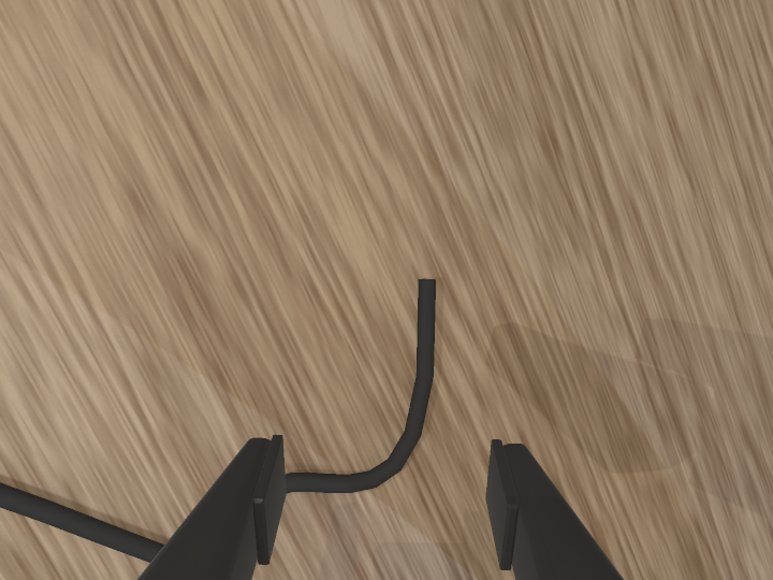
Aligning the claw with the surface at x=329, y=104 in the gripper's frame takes 21 mm left and 56 mm up.
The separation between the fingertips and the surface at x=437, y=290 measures 111 mm.
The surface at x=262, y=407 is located 101 mm from the end effector's fingertips.
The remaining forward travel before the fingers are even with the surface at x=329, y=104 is 119 mm.
